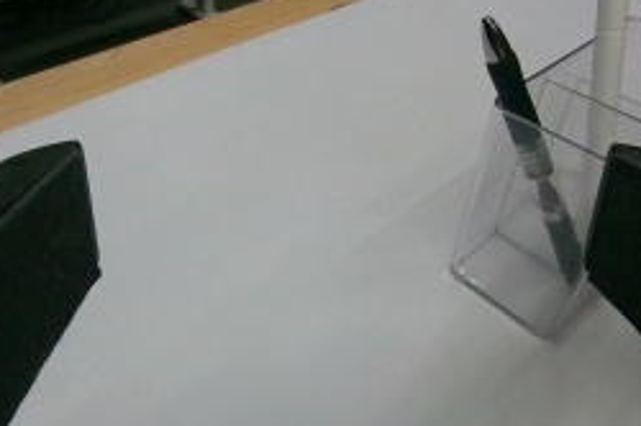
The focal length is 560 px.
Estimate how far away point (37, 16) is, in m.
2.079
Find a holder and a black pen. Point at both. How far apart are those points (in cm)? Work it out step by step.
Holder: pixel (508, 255), depth: about 25.1 cm
Black pen: pixel (501, 60), depth: about 21.0 cm
Gap in the image plane: about 8.0 cm
Depth gap = 25.1 - 21.0 = 4.1 cm
Distance = sqrt(gap in the image plane^2 + depth gap^2) = sqrt(8.0^2 + 4.1^2) = 9.0 cm
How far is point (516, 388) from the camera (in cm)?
24.3
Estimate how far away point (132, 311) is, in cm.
27.4
